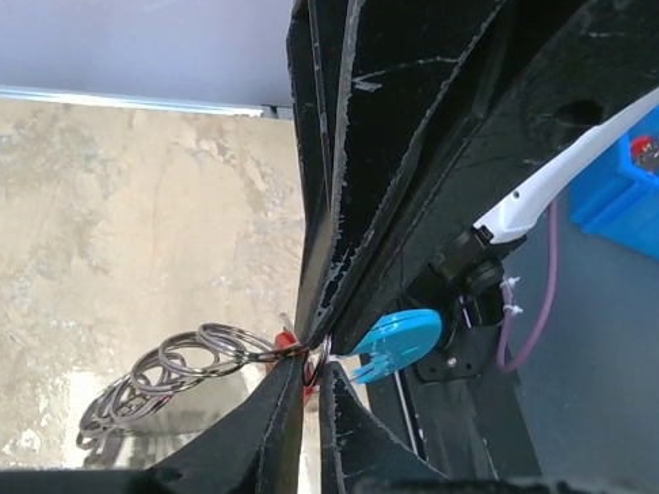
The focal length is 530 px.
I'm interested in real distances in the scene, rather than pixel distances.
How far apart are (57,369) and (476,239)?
351 millimetres

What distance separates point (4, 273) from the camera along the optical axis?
17.68 inches

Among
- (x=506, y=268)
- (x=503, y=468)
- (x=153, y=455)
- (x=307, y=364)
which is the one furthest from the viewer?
(x=506, y=268)

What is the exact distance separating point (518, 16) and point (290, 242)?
483mm

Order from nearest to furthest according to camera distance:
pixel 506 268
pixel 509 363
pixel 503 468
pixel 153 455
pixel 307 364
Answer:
pixel 307 364
pixel 153 455
pixel 503 468
pixel 509 363
pixel 506 268

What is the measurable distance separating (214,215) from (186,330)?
0.130m

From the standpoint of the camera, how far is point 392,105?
0.267ft

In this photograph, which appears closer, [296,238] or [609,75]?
[609,75]

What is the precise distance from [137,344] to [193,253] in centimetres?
10.4

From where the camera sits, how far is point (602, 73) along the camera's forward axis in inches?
2.87

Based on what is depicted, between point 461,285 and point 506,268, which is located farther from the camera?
point 506,268

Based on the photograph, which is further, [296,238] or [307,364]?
[296,238]

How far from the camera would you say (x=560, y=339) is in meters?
0.569

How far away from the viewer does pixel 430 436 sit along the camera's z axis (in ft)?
1.546

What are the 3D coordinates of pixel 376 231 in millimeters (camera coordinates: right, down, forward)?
(9, -3, 103)

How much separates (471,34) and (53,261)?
47.6cm

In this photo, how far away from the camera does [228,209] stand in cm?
55.0

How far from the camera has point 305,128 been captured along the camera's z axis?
13.2cm

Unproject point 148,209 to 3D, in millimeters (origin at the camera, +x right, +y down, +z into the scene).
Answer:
(-177, -36, 523)

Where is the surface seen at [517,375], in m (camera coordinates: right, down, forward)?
(0.192, 0.131, 0.529)

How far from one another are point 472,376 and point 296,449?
454 millimetres

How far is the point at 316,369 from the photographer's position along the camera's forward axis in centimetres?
13.2

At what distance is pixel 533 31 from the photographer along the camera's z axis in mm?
71
